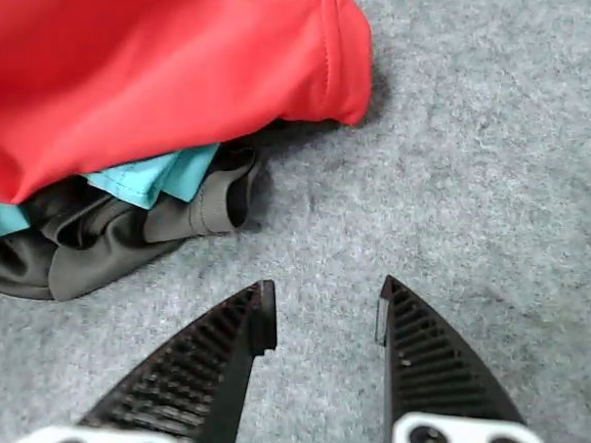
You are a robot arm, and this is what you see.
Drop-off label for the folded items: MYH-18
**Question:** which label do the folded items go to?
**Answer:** MYH-18

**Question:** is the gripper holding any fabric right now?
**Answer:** No, there's nothing between the fingers.

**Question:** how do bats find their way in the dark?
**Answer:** Most bats use echolocation, making calls and listening for the echoes.

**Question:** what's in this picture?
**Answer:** A pile of red, teal and dark fabric lies on a grey felt-like surface, with two black gripper fingers at the bottom edge.

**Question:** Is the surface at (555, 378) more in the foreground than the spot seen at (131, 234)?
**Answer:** yes

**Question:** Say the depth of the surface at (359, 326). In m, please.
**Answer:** 0.181 m

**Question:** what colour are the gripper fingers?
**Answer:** Black

